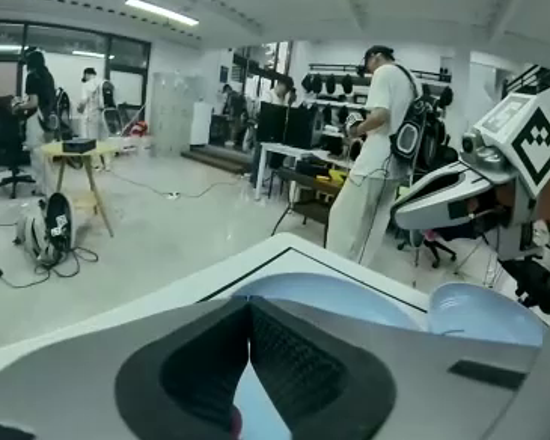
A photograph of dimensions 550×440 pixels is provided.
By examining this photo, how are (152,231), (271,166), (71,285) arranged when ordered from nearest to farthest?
(71,285) → (152,231) → (271,166)

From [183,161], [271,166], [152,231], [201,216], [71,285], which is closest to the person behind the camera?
[71,285]

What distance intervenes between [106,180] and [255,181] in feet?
6.841

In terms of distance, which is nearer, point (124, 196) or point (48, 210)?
point (48, 210)

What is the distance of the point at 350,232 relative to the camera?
1.508m

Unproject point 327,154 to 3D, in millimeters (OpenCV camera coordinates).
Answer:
(711, -852, 2917)

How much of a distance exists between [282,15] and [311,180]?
3091 millimetres

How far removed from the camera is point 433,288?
1752mm

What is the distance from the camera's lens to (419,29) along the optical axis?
235.0 cm

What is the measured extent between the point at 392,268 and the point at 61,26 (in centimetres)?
603.6

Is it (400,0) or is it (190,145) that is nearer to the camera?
(400,0)

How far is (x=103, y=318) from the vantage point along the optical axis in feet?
0.717

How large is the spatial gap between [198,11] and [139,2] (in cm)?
112.0

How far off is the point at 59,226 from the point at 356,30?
445.9cm

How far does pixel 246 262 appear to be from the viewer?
39.0 centimetres

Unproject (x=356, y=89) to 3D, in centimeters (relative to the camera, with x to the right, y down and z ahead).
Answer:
(117.8, -176.3, 278.9)

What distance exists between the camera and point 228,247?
1.832m

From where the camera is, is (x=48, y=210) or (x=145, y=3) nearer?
(x=48, y=210)

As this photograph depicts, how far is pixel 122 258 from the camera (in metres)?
1.402

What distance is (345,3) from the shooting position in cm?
206.2

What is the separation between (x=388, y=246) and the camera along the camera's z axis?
7.636 ft

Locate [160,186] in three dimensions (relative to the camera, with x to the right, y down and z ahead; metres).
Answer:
(-1.529, -0.427, 2.782)

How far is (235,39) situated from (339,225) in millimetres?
4326
